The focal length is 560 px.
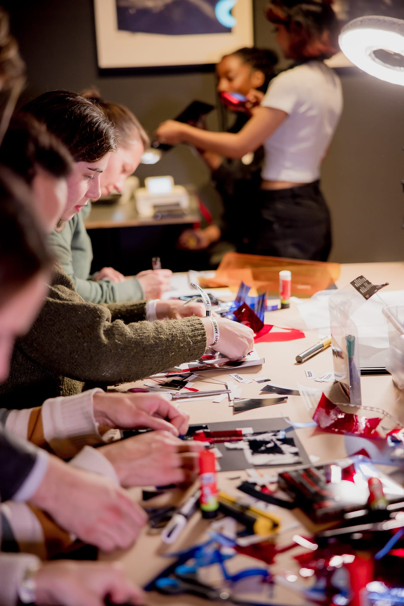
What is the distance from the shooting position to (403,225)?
168cm

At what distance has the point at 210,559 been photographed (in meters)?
0.72

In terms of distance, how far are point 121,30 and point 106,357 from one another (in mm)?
2810

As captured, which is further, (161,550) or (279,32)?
(279,32)

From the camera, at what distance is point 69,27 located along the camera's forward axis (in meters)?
3.40

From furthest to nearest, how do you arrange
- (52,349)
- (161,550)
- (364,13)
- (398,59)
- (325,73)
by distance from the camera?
(364,13), (325,73), (398,59), (52,349), (161,550)

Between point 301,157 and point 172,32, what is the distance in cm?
133

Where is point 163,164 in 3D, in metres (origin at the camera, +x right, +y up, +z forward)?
(-0.25, 0.89, 3.64)

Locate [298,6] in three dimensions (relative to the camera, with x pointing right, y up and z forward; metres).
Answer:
(0.46, 1.41, 2.69)

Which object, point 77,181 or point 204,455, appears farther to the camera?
point 77,181

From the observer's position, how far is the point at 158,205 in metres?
3.19

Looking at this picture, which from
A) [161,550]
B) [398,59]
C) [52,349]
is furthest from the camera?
[398,59]

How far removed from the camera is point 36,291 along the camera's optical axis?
0.66 m

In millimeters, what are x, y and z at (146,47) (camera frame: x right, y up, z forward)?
(-333, 1532, 3389)

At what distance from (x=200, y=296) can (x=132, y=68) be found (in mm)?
2200

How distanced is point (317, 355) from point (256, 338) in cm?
19

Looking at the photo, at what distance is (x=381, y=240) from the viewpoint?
3756 mm

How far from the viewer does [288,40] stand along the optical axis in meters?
2.61

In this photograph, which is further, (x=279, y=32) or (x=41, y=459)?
(x=279, y=32)

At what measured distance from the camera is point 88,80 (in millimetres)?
3480

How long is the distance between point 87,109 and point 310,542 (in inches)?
40.7

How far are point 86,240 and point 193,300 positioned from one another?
26.3 inches

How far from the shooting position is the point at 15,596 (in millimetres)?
647
